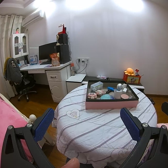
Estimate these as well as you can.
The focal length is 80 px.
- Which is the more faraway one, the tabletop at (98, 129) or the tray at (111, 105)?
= tray
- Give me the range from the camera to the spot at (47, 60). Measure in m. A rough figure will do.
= 1.7
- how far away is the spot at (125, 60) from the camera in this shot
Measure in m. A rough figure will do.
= 1.4
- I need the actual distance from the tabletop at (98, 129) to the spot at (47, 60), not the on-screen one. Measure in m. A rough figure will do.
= 1.9
